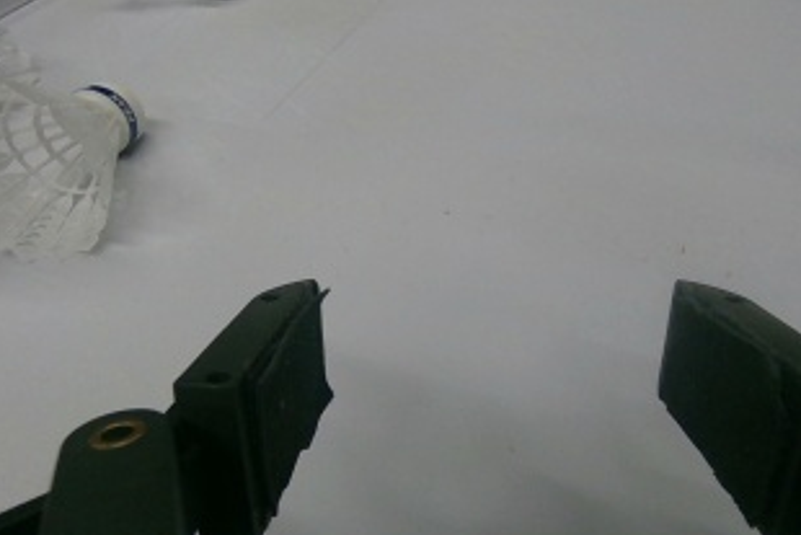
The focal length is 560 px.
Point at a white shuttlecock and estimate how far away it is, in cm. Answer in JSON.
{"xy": [14, 148], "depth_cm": 19.6}
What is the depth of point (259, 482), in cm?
7.1
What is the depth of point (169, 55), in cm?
28.8
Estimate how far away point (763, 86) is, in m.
0.213
